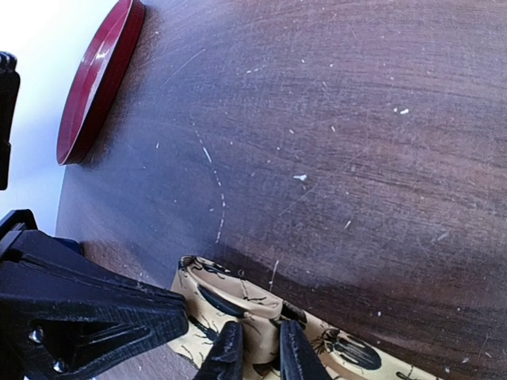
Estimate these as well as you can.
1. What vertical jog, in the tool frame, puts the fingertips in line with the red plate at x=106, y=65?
Up 11.6 cm
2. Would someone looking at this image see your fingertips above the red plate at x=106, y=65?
No
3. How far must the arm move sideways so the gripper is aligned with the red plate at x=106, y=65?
Left 17.2 cm
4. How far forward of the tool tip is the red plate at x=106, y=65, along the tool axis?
22.2 cm
